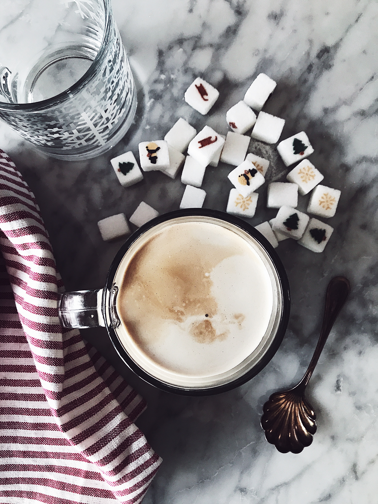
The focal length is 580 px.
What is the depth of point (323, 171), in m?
0.32
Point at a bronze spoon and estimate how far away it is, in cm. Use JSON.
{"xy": [293, 402], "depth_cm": 30.6}
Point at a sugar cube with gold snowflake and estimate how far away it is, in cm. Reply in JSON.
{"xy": [305, 177], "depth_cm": 31.2}
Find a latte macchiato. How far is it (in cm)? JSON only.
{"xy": [194, 300], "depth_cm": 27.3}
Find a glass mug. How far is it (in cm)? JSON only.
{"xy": [130, 352], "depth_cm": 27.9}
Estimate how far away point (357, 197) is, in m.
0.32
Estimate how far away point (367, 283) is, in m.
0.32
